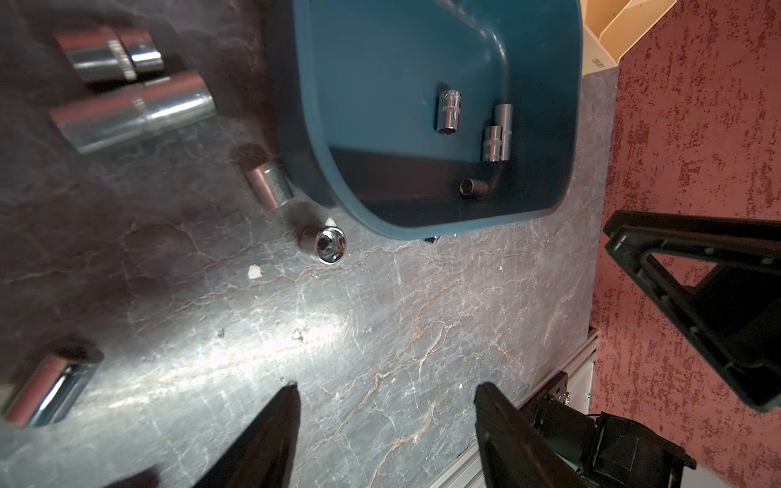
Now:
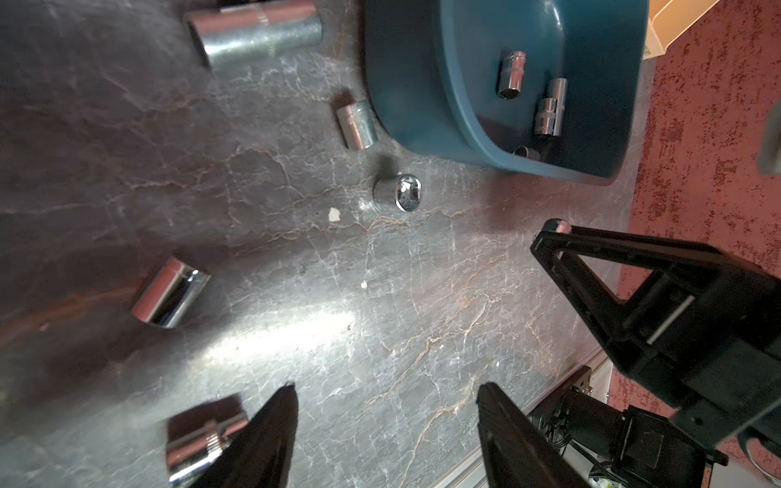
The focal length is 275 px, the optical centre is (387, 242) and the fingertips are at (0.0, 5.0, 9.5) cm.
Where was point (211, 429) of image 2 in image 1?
out of view
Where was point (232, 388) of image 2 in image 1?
[146, 462]
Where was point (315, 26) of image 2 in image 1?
[202, 98]
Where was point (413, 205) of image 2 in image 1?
[337, 256]
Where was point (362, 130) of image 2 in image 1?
[273, 190]
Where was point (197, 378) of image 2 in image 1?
[102, 460]
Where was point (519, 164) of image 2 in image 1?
[429, 227]
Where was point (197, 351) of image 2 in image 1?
[100, 433]
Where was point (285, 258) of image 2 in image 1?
[199, 324]
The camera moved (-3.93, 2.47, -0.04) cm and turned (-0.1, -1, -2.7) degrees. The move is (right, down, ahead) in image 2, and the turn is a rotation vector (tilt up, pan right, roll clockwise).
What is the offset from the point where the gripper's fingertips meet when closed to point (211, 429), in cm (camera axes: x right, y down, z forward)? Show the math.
Match in image 1: out of view, so can't triangulate
Depth by eye ~ 11.2 cm
Right of the camera ~ -7.2 cm
Down from the camera ~ 7.2 cm
From the fingertips = (right, down, depth) - fingertips = (-7.2, 7.2, 11.2) - (0.0, 5.0, 9.5) = (-7.2, 2.2, 1.7) cm
Is that point where the fingertips would close? no
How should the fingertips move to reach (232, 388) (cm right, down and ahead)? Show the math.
Match in image 1: (146, 462)
Lens distortion: small
Corrected for the turn = (146, 462) rotated by (0.1, 1, 2.7) degrees = (145, 447)
Disparity in x = 145 - 232 = -87 px
Pixels from centre = 145 - 387 = -242 px
Depth = (focal length * move right - pixels from centre * move ahead) / disparity = (275 * (-3.93) - (-242) * (-0.04)) / (-87) = (-1080.75 - 9.68) / (-87) = -1090.43 / (-87) = 12.5 cm
Right of the camera ~ -7.1 cm
Down from the camera ~ 6.2 cm
From the fingertips = (right, down, depth) - fingertips = (-7.1, 6.2, 12.5) - (0.0, 5.0, 9.5) = (-7.1, 1.2, 3.0) cm
Is that point where the fingertips would close? no
